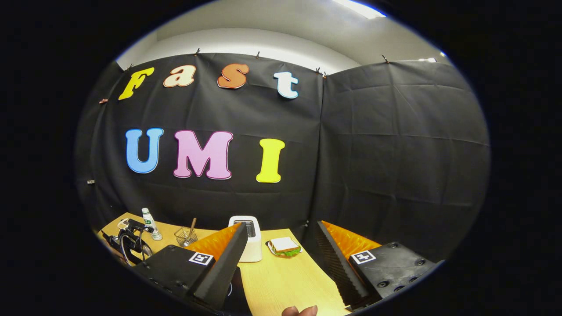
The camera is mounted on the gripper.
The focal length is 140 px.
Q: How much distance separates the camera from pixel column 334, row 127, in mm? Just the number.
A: 996
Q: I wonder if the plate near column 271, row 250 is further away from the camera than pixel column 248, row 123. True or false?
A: False
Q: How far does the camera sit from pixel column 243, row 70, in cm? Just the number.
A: 83.7
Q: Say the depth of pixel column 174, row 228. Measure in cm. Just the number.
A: 54.6
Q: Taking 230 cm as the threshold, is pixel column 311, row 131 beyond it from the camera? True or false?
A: False
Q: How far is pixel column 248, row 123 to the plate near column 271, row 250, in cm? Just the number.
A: 80.9
